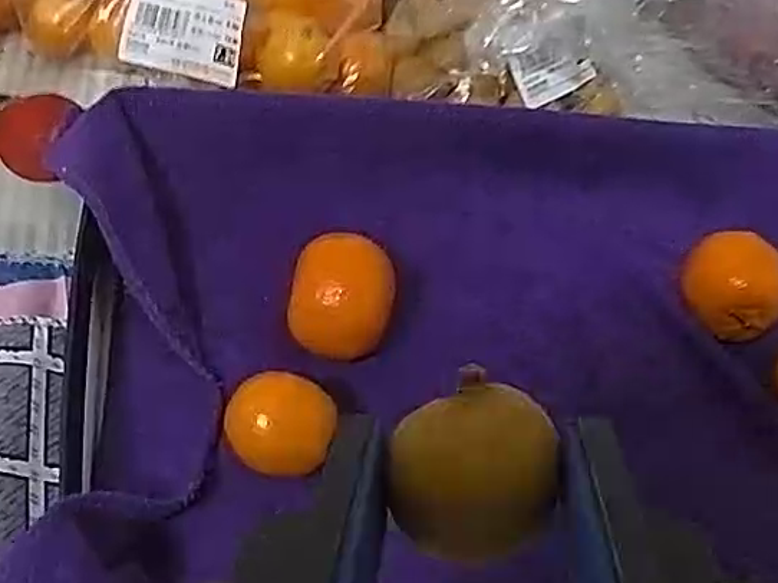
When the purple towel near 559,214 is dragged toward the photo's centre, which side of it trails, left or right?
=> right
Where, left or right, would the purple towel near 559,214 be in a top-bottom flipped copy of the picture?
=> right
